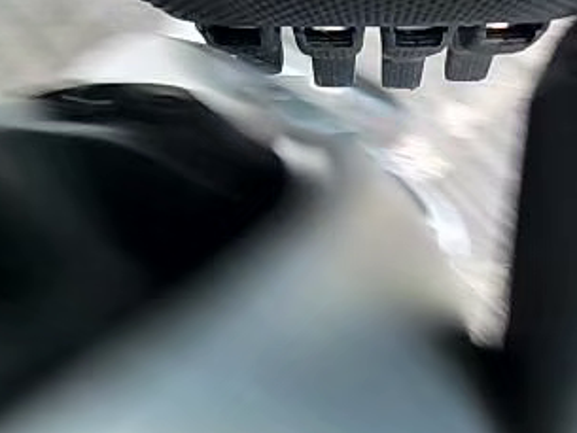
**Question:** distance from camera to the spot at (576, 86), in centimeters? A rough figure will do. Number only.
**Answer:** 5

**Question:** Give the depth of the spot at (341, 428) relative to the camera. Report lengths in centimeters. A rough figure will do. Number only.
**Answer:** 7

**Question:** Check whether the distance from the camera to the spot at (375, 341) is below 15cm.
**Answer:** yes

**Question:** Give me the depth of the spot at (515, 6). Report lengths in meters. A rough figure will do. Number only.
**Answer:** 0.06

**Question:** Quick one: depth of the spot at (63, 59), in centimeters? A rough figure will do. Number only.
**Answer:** 66

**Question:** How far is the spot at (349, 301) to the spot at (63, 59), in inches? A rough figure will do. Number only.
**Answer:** 26

